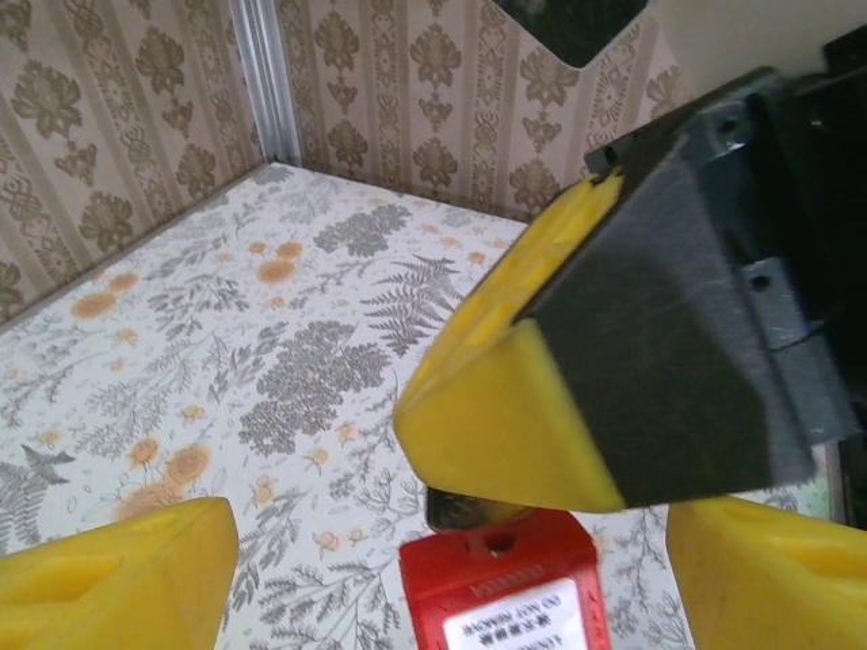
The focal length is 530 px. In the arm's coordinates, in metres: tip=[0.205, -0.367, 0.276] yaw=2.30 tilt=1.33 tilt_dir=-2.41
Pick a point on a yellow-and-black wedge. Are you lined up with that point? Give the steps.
Yellow-and-black wedge: at (542, 393)
Going straight down, the gripper lands at: (447, 571)
Gap right in the picture ~ 0.014 m
Gap up in the picture ~ 0.005 m
Picture right, in the arm's axes = (cos(yaw), sin(yaw)) = (cos(2.30), sin(2.30)) = (-0.666, 0.746)
Picture up, in the arm's axes = (-sin(yaw), cos(yaw)) = (-0.746, -0.666)
Move = gap right * picture right + gap up * picture up = 0.014 * (-0.666, 0.746) + 0.005 * (-0.746, -0.666) = (-0.013, 0.007) m
New position = tip + move = (0.205, -0.367) + (-0.013, 0.007) = (0.192, -0.360) m
Length of the move = sqrt((-0.013)**2 + 0.007**2) = 0.015 m
Lined up (within 0.02 m)? 0.015 < 0.02, so yes
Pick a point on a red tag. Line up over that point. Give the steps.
Red tag: at (508, 601)
Going straight down, the gripper lands at: (447, 571)
Gap right in the picture ~ 0.012 m
Gap up in the picture ~ -0.004 m
Picture right, in the arm's axes = (cos(yaw), sin(yaw)) = (cos(2.30), sin(2.30)) = (-0.666, 0.746)
Picture up, in the arm's axes = (-sin(yaw), cos(yaw)) = (-0.746, -0.666)
Move = gap right * picture right + gap up * picture up = 0.012 * (-0.666, 0.746) + (-0.004) * (-0.746, -0.666) = (-0.005, 0.012) m
New position = tip + move = (0.205, -0.367) + (-0.005, 0.012) = (0.200, -0.355) m
Length of the move = sqrt((-0.005)**2 + 0.012**2) = 0.013 m
Lined up already (within 0.02 m)? 0.013 < 0.02, so yes
